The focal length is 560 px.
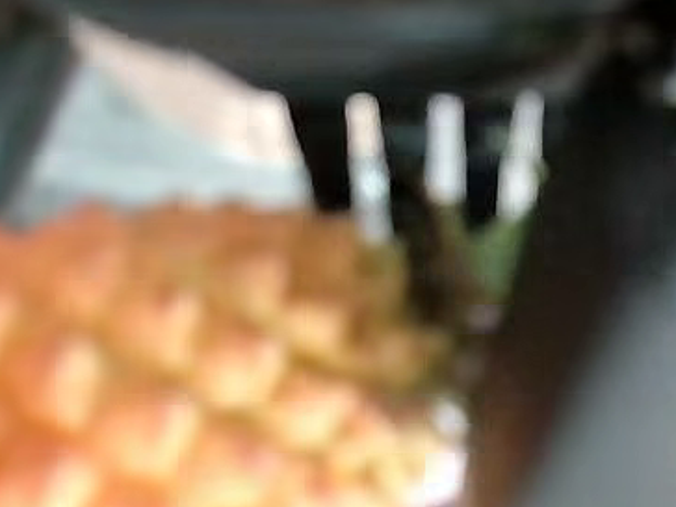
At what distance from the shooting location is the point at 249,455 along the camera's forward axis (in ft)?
0.332

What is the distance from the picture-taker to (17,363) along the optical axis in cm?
8.7

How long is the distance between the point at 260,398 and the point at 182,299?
0.088 feet

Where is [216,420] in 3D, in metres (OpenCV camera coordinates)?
(-0.018, 0.026, 0.091)

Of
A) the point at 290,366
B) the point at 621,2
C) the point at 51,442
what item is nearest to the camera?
the point at 621,2

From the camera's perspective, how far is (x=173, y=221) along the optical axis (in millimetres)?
105

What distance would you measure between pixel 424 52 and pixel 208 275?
0.170ft

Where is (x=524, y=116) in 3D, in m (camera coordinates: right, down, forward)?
(0.043, -0.032, 0.126)

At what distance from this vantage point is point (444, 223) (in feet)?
0.416

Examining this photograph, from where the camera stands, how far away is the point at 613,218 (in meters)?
0.055

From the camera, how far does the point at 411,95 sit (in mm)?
75

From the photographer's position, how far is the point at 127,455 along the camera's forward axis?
0.278ft

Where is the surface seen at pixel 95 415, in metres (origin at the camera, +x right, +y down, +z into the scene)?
(-0.032, 0.022, 0.085)

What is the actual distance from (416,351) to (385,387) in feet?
0.038

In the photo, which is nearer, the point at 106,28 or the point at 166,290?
the point at 106,28

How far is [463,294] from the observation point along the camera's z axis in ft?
0.375

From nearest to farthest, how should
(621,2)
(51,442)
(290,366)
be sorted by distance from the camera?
(621,2), (51,442), (290,366)

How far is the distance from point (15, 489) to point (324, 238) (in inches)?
2.22

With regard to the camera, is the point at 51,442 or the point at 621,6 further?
the point at 51,442

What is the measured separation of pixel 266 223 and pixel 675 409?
0.074 m

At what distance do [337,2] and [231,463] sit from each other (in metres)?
0.073

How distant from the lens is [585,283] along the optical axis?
6.4 cm
